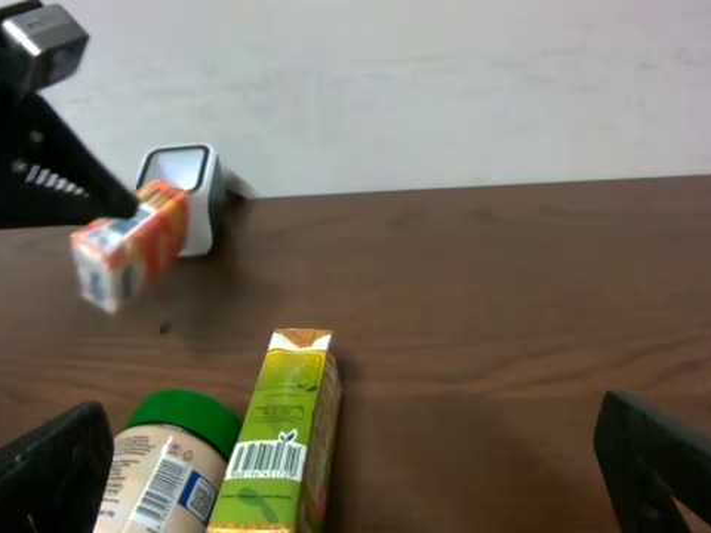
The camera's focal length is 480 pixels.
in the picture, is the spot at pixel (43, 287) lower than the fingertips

no

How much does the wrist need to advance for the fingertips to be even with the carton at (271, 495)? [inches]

2.8 inches

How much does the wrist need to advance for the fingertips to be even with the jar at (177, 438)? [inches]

3.8 inches

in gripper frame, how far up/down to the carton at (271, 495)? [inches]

down 4.0 inches

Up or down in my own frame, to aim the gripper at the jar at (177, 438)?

down

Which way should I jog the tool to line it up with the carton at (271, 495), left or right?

left

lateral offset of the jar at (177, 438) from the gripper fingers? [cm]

left 7.9 centimeters

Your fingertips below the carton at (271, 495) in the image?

no

